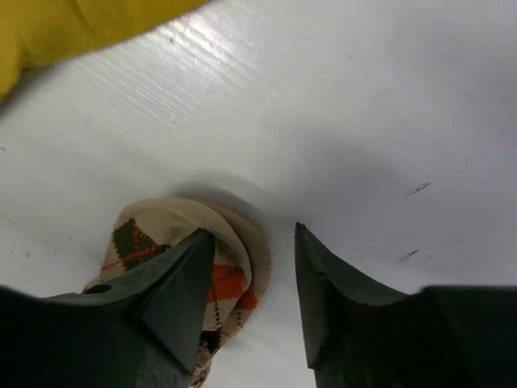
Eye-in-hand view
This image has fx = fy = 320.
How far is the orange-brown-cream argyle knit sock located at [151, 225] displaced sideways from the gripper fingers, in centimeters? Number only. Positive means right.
-4.7
